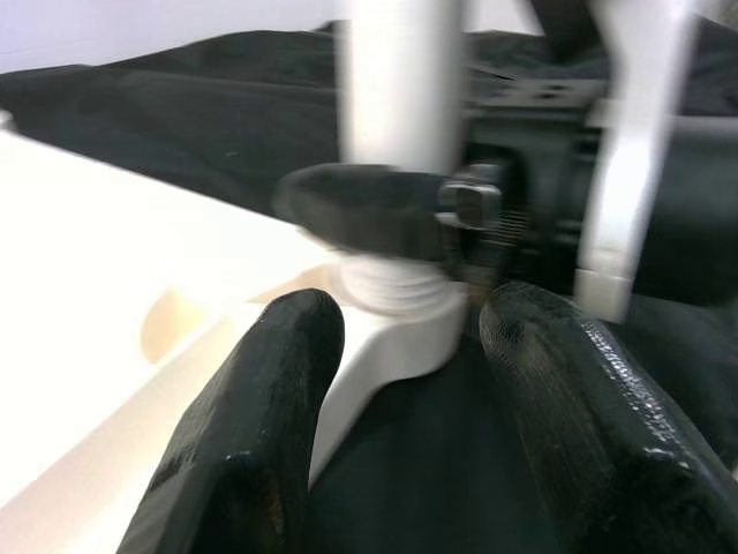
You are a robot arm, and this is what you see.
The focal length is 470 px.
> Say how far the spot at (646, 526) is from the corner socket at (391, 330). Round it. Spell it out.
Five inches.
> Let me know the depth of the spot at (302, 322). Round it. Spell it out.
Three inches.
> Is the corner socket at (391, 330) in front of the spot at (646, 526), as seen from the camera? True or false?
False.
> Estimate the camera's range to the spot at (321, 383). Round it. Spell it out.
Three inches.
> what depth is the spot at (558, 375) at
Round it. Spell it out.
Three inches.
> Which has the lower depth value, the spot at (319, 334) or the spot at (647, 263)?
The spot at (319, 334).
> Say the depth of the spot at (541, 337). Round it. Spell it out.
Three inches.
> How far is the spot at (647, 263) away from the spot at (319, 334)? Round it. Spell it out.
Three inches.
